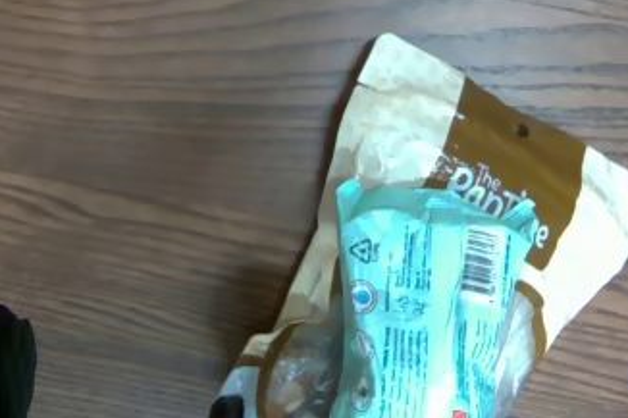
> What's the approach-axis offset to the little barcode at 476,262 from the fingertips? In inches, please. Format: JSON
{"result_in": 4.8}
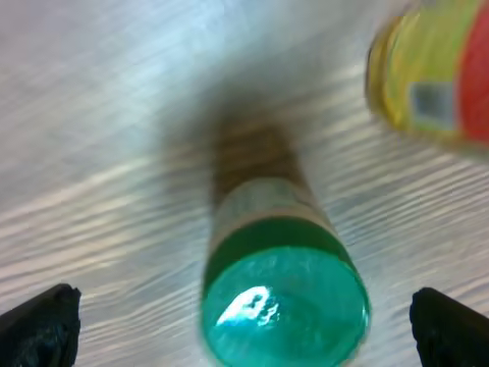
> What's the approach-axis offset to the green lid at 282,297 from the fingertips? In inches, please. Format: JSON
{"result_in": 0.7}
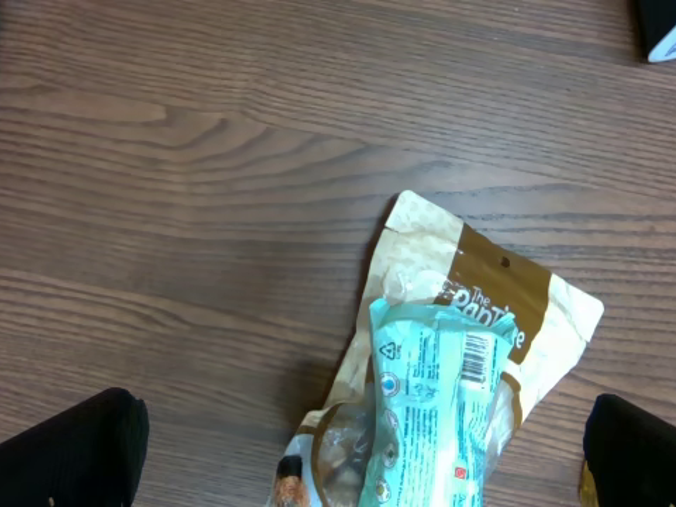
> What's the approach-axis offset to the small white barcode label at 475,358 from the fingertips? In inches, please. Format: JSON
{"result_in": 4.8}
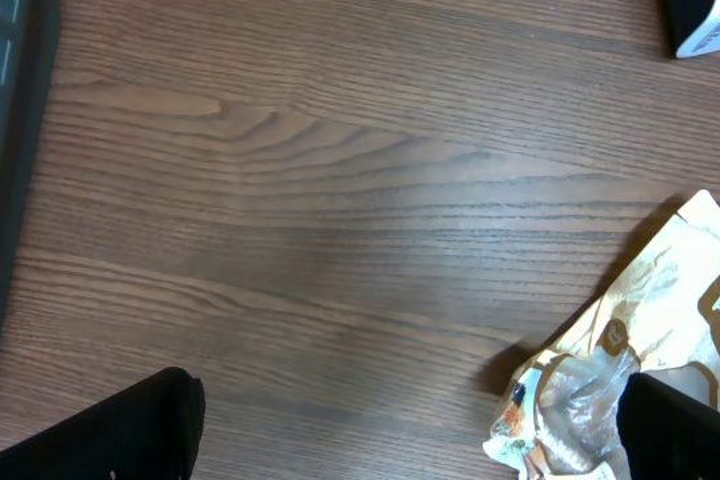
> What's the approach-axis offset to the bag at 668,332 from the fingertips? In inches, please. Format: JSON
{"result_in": 6.4}
